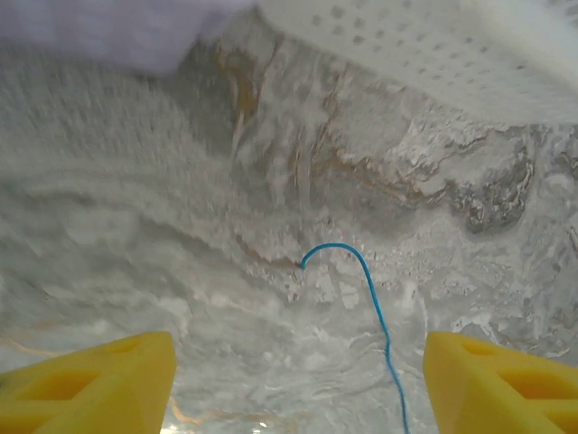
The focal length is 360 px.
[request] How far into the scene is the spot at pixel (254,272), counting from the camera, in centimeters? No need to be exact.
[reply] 16 cm
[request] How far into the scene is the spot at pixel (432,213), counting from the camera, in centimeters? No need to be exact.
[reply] 23 cm
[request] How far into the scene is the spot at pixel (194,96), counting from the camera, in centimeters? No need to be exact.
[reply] 15 cm
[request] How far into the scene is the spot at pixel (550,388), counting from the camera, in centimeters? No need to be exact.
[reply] 7 cm
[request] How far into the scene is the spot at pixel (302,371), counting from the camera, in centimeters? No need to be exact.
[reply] 18 cm
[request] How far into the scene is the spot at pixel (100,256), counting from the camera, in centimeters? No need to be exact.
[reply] 13 cm
